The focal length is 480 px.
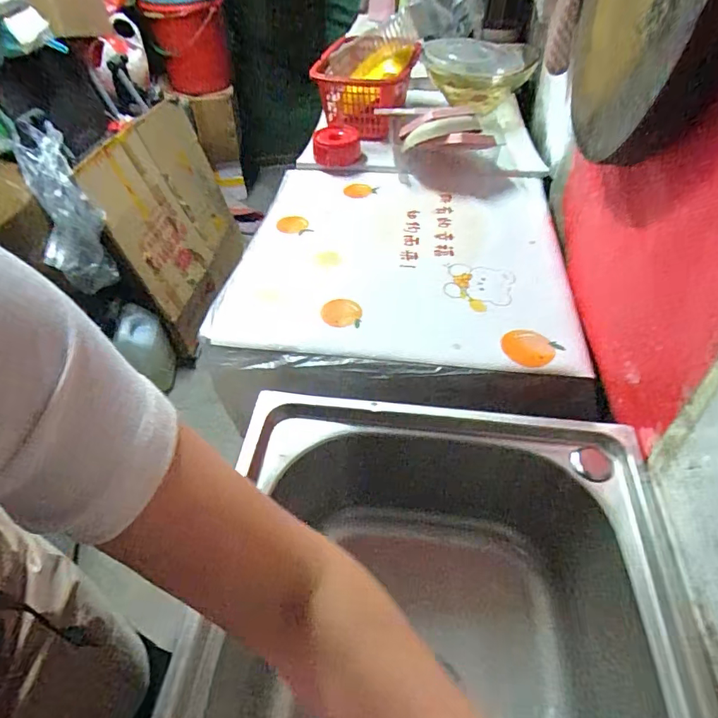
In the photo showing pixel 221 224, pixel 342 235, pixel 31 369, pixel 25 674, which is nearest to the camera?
pixel 31 369

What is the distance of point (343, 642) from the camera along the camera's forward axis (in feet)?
0.815

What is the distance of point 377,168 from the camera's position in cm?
91.8

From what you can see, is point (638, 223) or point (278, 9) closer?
point (638, 223)

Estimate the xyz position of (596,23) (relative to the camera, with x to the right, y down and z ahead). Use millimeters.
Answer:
(277, -391, 557)

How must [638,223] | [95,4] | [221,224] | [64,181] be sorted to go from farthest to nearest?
[221,224] → [95,4] → [64,181] → [638,223]

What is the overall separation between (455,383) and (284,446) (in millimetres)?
218

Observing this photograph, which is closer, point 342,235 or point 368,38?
point 342,235

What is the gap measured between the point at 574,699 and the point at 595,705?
1.9 centimetres

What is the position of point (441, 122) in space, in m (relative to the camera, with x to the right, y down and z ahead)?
(0.142, -0.408, 0.824)

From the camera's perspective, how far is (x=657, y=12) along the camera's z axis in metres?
0.403

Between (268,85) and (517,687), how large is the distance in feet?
6.468

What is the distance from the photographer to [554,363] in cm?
58.1

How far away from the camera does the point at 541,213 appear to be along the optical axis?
0.807 m

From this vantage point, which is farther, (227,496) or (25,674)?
(25,674)

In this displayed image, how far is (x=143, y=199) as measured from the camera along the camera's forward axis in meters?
1.508

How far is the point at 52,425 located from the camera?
188 millimetres

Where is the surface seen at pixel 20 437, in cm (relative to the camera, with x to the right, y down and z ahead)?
(-12.7, 2.9, 17.9)

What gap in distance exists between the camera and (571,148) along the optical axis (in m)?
0.780

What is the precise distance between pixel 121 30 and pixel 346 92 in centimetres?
116.6

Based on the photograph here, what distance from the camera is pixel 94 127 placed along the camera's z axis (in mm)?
1578

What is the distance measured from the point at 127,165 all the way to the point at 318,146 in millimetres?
886

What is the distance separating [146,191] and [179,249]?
20.4cm
